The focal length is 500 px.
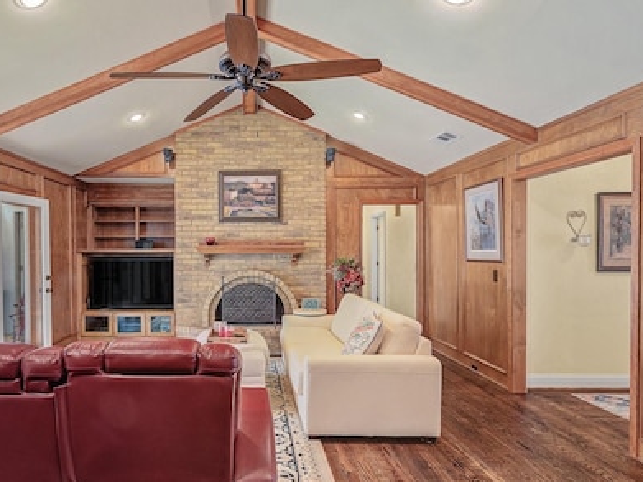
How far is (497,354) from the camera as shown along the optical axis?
16.8 feet

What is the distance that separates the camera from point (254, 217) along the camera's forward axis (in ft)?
21.5

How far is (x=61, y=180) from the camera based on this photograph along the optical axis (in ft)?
19.6

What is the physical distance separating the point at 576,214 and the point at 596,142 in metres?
1.43

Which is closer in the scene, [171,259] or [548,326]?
[548,326]

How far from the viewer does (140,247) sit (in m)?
6.89

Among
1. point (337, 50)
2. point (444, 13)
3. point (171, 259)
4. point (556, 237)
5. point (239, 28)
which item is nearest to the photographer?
point (239, 28)

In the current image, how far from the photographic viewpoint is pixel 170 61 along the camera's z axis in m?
4.04

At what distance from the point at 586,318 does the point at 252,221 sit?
380 centimetres

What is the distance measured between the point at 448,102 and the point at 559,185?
1440 millimetres

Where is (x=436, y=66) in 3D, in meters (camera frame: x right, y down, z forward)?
(0.84, -1.32, 3.97)

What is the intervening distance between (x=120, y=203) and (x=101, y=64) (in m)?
3.49

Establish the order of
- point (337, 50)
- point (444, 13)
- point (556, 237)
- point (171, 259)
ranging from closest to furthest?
point (444, 13) → point (337, 50) → point (556, 237) → point (171, 259)

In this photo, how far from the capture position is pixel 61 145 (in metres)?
5.06

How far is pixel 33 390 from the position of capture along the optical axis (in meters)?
1.63

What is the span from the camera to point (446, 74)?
13.3 feet

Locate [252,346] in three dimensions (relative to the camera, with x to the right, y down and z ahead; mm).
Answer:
(-620, 921, 4285)

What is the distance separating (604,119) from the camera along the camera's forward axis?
3.70 meters

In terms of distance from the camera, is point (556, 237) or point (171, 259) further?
point (171, 259)

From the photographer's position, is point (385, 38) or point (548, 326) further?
point (548, 326)

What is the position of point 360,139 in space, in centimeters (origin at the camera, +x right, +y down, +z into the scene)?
(45, -127, 636)

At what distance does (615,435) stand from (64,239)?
610 cm

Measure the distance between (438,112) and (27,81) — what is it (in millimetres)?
3530
